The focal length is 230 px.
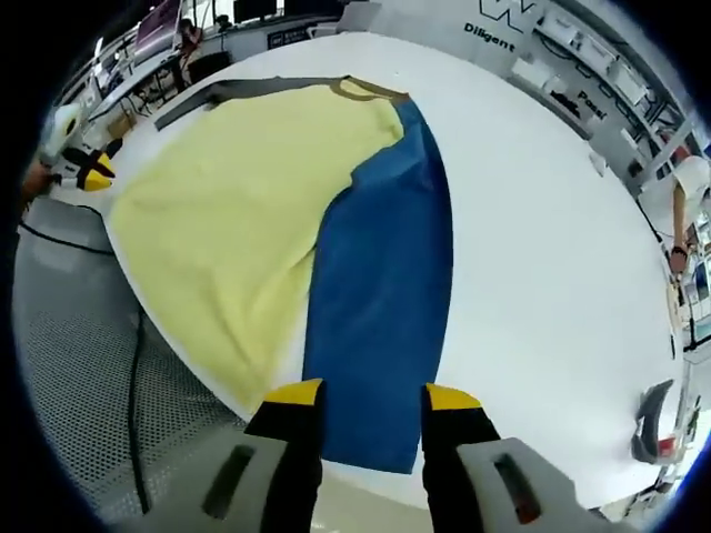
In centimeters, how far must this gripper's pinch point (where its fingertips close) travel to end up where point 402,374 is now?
3.3

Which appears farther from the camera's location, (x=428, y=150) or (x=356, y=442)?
(x=428, y=150)

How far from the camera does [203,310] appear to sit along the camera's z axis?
0.491ft

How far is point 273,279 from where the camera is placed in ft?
0.54

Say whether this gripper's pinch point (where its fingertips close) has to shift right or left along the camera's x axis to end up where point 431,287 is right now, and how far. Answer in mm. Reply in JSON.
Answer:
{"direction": "right", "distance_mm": 38}

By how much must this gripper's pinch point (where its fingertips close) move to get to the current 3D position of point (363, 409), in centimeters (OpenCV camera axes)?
(-1.5, 3.5, 1.6)

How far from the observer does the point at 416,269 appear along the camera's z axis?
0.18 meters

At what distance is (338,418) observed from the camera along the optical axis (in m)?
0.14

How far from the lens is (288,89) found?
28.4 centimetres

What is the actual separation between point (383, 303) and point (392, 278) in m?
0.02

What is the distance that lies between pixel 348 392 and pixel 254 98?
0.44 m

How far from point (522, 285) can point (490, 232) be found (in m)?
0.06

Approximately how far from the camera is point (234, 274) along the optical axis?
6.39 inches

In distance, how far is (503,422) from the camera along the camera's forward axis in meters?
0.15

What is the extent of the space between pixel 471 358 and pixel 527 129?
0.53m

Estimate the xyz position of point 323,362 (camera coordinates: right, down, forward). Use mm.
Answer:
(-31, 58, 152)

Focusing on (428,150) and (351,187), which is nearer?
(351,187)

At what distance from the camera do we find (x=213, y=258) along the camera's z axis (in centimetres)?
16.5

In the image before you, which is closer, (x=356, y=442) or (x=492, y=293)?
(x=356, y=442)

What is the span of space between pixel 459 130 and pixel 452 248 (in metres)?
0.23

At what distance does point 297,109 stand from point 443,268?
29.1 cm

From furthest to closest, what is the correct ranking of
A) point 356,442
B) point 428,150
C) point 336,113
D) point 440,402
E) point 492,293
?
point 336,113 → point 428,150 → point 492,293 → point 356,442 → point 440,402

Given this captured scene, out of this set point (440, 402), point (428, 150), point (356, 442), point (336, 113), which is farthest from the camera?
point (336, 113)

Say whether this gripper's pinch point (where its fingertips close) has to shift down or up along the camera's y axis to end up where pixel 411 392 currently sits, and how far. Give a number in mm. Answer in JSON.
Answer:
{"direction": "down", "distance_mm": 26}

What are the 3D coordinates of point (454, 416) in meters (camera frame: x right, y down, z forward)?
(0.033, 0.054, 0.075)

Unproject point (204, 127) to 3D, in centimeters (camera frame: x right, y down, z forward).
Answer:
(-25.0, -23.0, 23.4)

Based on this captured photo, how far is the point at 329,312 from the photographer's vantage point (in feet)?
0.54
